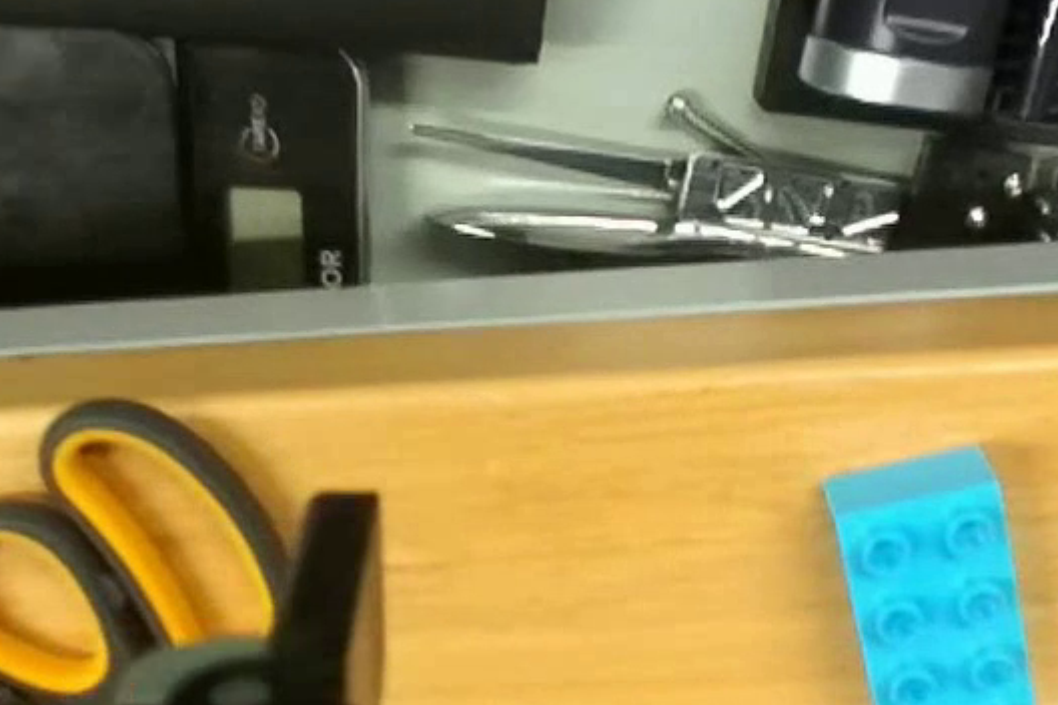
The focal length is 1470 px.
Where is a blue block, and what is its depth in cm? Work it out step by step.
Pixel: (932, 609)
Endpoints: (855, 631), (1020, 594)
Size in pixels = √((1020 − 855)² + (631 − 594)²) = 169 px
Actual size ≈ 3.5 cm
Depth = focal length × actual size / size in pixels = 1470 × 3.5 / 169 = 30.4 cm
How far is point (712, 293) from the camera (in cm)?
35.0
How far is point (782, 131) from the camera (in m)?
0.434
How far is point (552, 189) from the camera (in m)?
0.441
